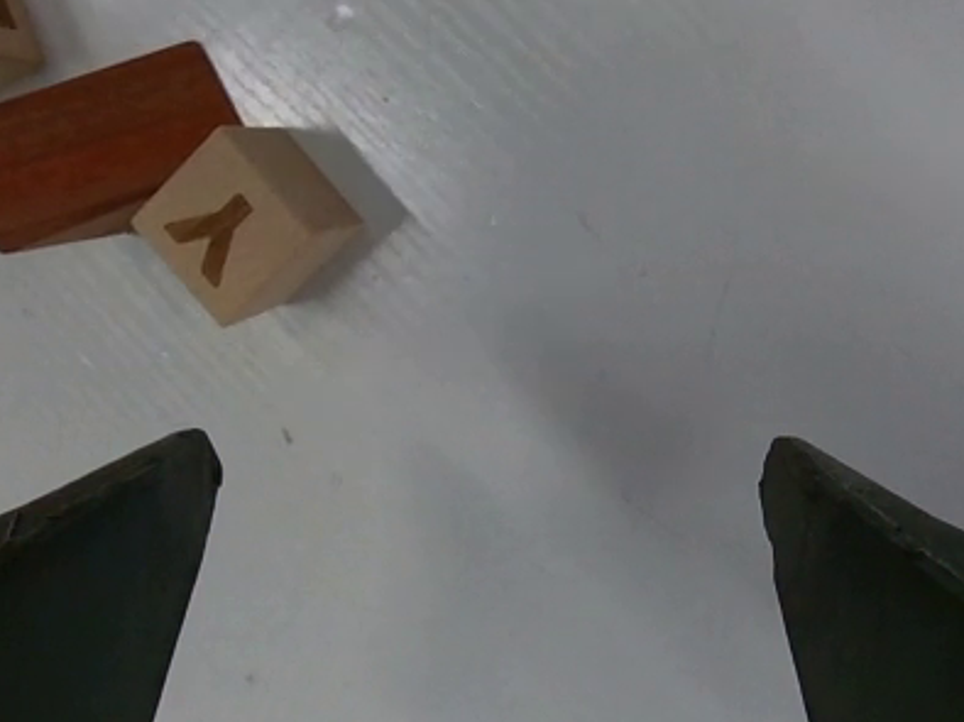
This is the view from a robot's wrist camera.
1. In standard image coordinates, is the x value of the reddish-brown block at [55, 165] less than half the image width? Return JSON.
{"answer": "yes"}
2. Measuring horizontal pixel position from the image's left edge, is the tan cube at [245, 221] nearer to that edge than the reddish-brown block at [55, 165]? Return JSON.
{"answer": "no"}
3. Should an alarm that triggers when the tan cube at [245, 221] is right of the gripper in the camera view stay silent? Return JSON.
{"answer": "yes"}
